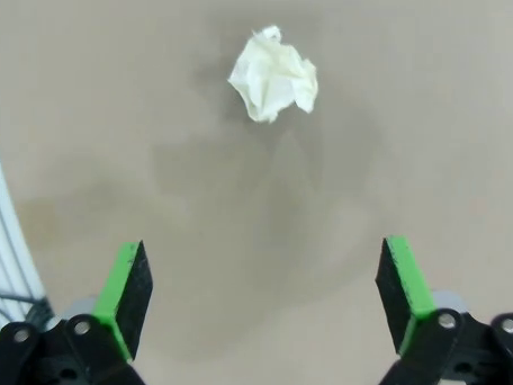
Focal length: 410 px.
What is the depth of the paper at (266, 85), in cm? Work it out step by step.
True size ≈ 5.1 cm
Opposite edges: (245, 105), (300, 55)
Apparent size = √((300 - 245)² + (105 - 55)²) = 74 px
Depth = focal length · true size / apparent size = 410 · 5.1 / 74 = 28.3 cm
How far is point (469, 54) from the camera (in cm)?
29.6
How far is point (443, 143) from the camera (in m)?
0.303
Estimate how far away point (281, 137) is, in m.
0.297
